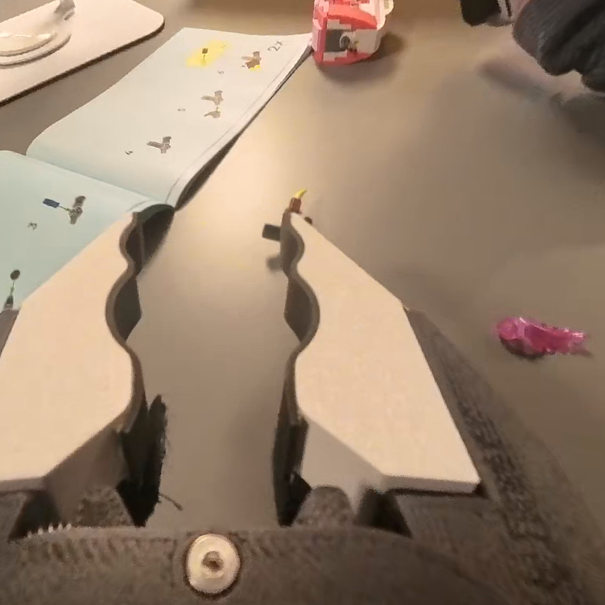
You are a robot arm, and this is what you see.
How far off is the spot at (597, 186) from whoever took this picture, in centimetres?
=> 24.1 cm
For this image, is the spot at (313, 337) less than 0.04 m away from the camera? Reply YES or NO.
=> NO
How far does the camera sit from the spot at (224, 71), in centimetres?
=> 31.3 cm
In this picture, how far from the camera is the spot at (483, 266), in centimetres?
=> 21.3 cm
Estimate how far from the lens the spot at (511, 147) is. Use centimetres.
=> 25.9 cm
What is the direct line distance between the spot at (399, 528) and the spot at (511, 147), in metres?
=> 0.244 m
